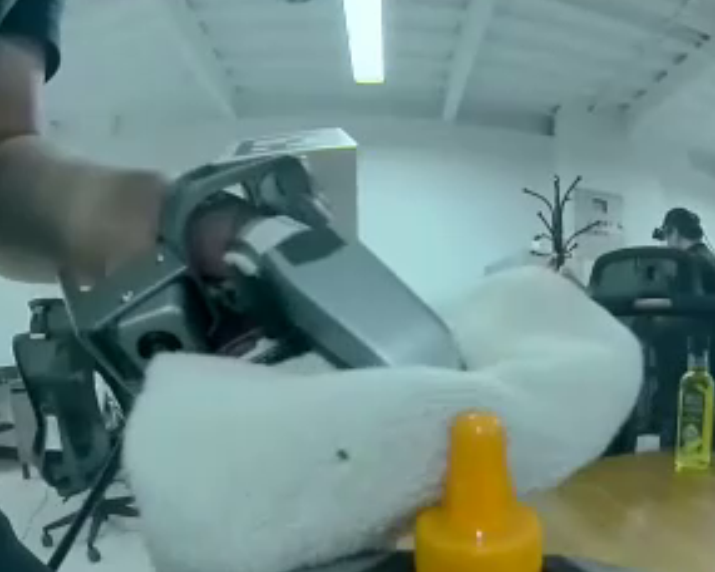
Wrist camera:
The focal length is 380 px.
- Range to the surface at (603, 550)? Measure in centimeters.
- 23.3 centimeters
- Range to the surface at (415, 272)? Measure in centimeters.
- 292.7 centimeters
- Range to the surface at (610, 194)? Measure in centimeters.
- 274.0 centimeters
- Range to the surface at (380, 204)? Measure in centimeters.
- 306.9 centimeters
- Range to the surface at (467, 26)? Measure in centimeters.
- 211.4 centimeters
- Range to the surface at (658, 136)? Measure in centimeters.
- 288.2 centimeters
